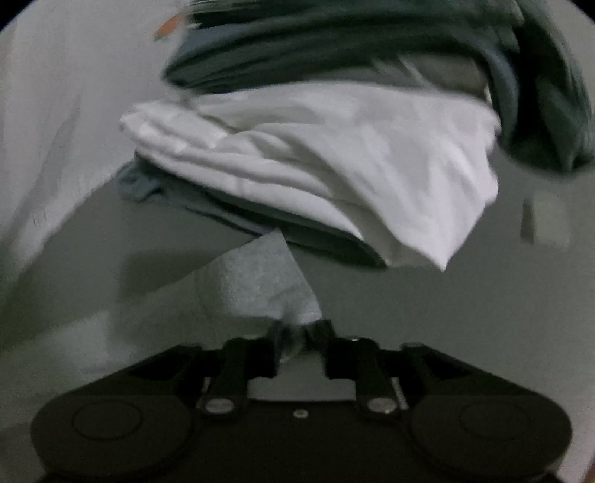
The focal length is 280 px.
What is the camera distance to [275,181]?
0.515 feet

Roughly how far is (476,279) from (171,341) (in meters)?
0.226

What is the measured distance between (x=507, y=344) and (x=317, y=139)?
0.180 metres

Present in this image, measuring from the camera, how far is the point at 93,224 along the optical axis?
1.052 feet

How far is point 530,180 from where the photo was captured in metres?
0.221

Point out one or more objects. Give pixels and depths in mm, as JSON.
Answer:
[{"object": "sleeve cuff", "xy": [257, 282], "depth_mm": 185}]

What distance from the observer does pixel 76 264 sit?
0.276 metres

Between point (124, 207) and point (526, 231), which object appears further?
point (124, 207)

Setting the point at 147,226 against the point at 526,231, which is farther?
the point at 147,226

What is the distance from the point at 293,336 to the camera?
16.1cm

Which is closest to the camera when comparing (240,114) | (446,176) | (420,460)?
(420,460)

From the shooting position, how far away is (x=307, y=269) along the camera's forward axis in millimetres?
207

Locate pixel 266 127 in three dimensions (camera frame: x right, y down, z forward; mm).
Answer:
(-23, -80, 152)

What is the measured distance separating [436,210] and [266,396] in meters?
0.146

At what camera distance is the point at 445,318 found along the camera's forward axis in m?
0.166

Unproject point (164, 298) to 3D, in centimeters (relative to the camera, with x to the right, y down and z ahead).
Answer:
(-10.9, 3.0, 19.5)

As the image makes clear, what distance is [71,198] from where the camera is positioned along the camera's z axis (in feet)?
1.180

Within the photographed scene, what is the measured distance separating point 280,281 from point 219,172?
8.5 cm
